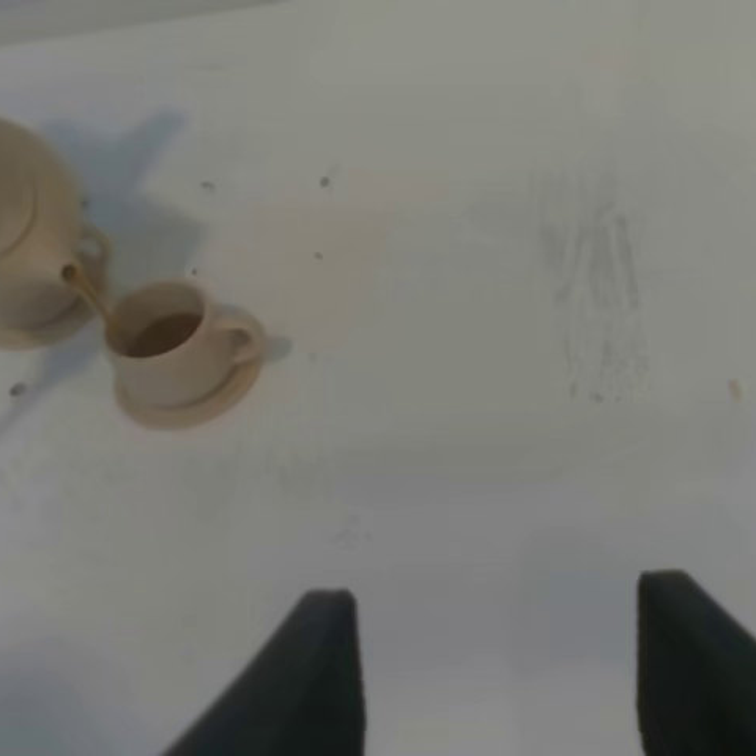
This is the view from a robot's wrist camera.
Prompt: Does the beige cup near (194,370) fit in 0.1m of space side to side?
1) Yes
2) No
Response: 1

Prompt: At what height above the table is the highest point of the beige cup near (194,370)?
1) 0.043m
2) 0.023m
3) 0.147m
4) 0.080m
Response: 1

